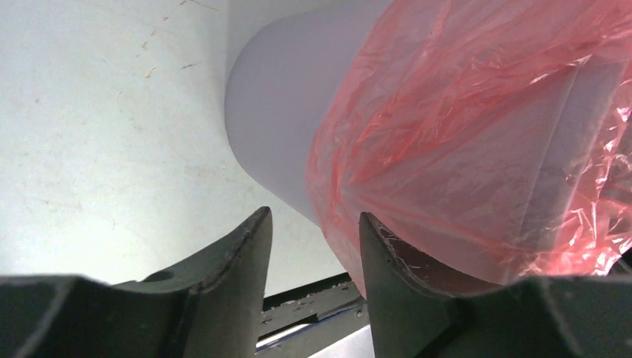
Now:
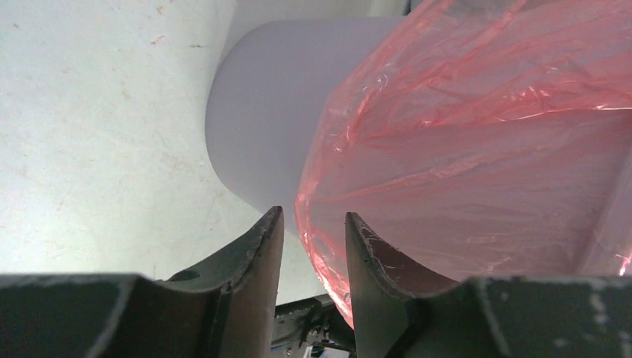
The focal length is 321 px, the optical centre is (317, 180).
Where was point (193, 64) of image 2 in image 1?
[190, 83]
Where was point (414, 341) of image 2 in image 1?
on the gripper
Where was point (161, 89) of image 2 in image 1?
[167, 113]
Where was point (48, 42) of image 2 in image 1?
[64, 104]
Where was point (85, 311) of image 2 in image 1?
on the gripper
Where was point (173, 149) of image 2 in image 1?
[193, 161]
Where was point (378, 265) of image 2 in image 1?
on the gripper
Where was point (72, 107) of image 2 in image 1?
[98, 150]
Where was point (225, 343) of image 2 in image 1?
on the gripper
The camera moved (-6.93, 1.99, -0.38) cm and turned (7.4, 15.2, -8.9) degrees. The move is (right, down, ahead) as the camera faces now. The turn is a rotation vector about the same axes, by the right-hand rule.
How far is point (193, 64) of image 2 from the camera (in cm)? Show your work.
Match in image 1: (190, 83)
Lens distortion: small
With the camera's turn undone = (190, 83) rotated by (-7.4, -15.2, 8.9) degrees = (101, 89)
Shift in x = 101 - 193 = -92 px
Pixels from centre = 101 - 317 = -216 px
Depth = (focal length × move right - pixels from centre × move ahead) / shift = (321 × (-6.93) - (-216) × (-0.38)) / (-92) = (-2224.53 - 82.08) / (-92) = -2306.61 / (-92) = 25.1 cm
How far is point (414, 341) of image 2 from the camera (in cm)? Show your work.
Match in image 1: it moves with the camera, so can't triangulate
Depth by eye ≈ 5.6 cm
